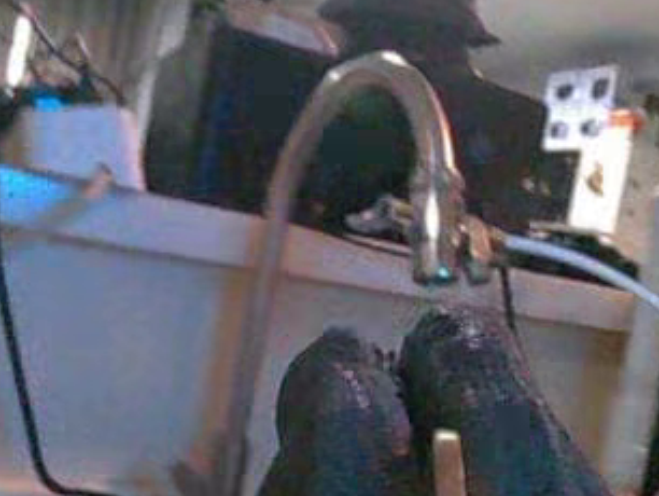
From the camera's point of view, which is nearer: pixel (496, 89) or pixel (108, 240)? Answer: Pixel (108, 240).
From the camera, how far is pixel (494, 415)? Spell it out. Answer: Seven centimetres.
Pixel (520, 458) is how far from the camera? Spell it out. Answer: Seven centimetres.
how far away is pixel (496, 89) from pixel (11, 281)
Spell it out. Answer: Forty-three centimetres.
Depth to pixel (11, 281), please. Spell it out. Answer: Fifty-two centimetres.
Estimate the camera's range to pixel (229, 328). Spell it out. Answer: Fifty-eight centimetres.
